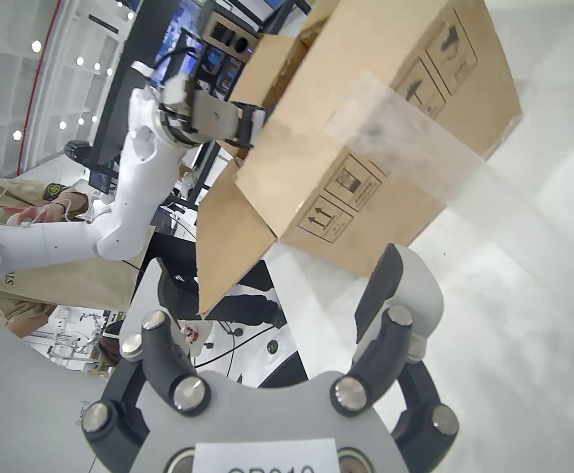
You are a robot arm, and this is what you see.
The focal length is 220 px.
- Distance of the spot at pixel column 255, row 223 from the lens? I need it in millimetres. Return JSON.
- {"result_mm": 227}
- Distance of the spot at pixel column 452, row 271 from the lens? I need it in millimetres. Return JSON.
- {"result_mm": 212}
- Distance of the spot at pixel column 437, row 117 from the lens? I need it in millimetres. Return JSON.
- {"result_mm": 169}
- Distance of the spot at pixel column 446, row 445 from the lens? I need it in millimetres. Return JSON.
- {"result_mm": 55}
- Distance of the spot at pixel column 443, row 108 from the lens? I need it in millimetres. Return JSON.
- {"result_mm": 166}
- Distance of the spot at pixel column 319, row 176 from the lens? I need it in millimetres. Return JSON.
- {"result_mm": 170}
